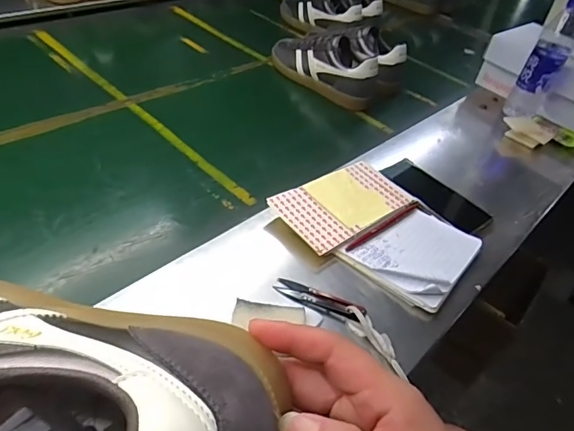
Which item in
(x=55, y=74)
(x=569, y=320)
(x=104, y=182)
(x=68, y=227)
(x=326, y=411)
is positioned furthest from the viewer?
(x=569, y=320)

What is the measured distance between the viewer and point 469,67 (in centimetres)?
109.7

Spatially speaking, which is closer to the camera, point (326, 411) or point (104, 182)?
point (326, 411)

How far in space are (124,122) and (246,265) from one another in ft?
1.26

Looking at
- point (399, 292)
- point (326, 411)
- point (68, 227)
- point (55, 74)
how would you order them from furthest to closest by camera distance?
1. point (55, 74)
2. point (68, 227)
3. point (399, 292)
4. point (326, 411)

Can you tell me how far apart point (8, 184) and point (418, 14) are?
1.33 meters

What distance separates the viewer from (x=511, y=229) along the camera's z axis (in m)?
0.62

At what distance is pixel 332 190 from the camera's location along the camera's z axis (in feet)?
2.03

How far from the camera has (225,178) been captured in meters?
0.68

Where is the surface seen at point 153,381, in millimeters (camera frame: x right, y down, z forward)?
(-46, 57, 156)

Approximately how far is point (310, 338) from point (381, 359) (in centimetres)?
28.2

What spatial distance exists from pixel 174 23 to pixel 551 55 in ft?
2.77

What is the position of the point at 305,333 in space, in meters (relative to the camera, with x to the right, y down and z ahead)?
(0.008, 0.054, 0.205)

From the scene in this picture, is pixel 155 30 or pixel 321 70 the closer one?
pixel 321 70

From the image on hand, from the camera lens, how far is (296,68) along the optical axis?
3.070 ft

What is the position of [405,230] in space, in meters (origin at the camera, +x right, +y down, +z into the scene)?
(0.155, 0.020, 0.591)

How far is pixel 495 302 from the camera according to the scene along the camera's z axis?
125.1cm

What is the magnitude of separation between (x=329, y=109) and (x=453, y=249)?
17.65 inches

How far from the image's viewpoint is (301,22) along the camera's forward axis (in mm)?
1160

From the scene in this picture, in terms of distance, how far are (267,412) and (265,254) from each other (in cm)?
37.0

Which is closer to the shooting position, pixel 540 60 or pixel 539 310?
pixel 540 60

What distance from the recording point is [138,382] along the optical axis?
15.5 cm

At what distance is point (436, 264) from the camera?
54.4 cm
